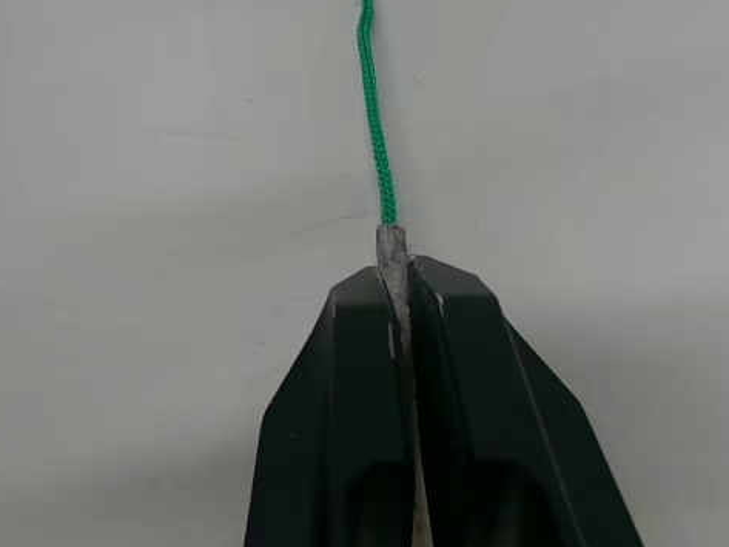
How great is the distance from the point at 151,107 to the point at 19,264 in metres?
0.037

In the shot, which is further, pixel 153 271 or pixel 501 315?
pixel 153 271

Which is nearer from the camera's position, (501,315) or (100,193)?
(501,315)

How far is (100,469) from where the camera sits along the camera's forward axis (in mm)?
94

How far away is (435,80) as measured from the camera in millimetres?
114

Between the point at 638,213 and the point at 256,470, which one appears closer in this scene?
the point at 256,470

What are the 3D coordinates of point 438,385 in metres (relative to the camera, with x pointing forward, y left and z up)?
(0.072, -0.009, -0.013)

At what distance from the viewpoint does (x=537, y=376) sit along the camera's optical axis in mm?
72

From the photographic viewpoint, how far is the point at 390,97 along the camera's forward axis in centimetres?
11.3

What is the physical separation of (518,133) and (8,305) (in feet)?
0.315

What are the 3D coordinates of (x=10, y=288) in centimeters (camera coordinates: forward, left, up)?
(10.2, 6.1, -0.3)

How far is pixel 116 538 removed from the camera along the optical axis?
9.1 centimetres

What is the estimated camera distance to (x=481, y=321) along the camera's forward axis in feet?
0.243

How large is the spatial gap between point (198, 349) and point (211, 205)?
25 millimetres

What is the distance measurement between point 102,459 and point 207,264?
3.5 centimetres

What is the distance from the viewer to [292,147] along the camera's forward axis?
0.359 ft

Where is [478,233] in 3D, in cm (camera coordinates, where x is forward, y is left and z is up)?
(10.7, -2.0, 0.7)

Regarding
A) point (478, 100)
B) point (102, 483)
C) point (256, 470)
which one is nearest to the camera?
point (256, 470)

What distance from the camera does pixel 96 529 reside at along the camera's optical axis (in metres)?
0.092

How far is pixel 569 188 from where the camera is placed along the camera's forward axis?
0.362 feet

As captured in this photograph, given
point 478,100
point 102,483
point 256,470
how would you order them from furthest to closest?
1. point 478,100
2. point 102,483
3. point 256,470

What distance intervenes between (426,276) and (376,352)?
0.079 feet
